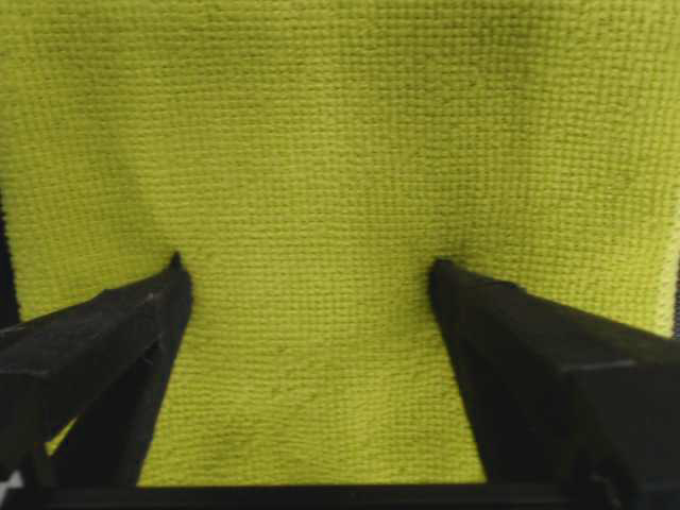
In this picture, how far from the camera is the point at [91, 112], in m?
0.151 metres

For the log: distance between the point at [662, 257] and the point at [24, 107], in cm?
13.8 centimetres

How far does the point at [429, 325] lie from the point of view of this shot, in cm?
15.8 centimetres

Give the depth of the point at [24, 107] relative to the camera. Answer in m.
0.150 metres

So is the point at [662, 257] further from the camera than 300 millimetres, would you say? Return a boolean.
False

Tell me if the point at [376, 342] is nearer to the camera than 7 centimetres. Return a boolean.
False

